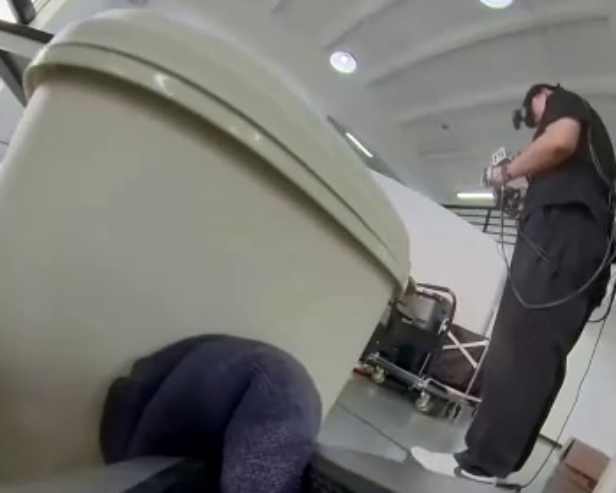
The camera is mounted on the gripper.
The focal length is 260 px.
In camera coordinates, the surface at 359,73 has a depth of 6.27 m.
The difference in camera distance, the surface at 456,124 minus the surface at 465,342, is 3.97 m.
The distance between the lens and the surface at 402,414 is 1.28 m.
